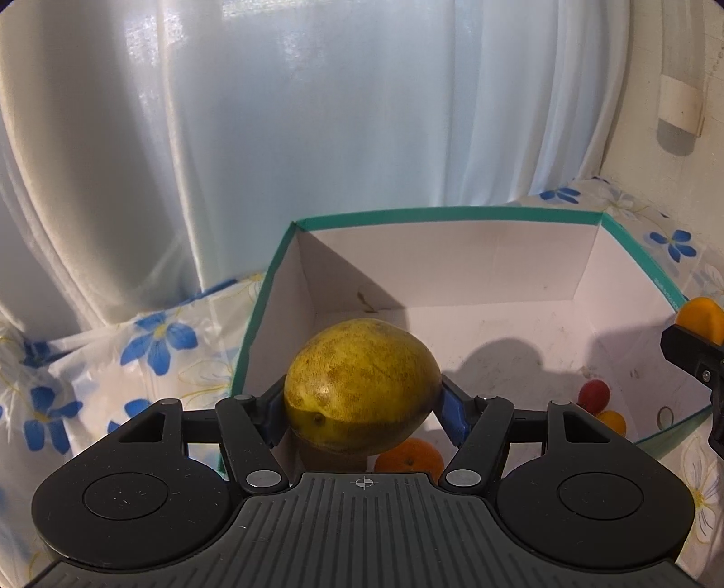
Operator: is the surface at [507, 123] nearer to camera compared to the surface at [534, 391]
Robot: No.
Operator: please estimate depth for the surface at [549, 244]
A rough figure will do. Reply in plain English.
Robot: Somewhere near 27 cm.
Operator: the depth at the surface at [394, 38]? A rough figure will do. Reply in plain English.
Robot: Roughly 27 cm.
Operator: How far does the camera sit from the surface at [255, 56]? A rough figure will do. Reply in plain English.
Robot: I'd estimate 22 cm.
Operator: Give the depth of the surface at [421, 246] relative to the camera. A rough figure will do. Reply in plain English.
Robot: 28 cm or so.
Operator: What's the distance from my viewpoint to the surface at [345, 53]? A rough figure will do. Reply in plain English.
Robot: Looks like 26 cm.
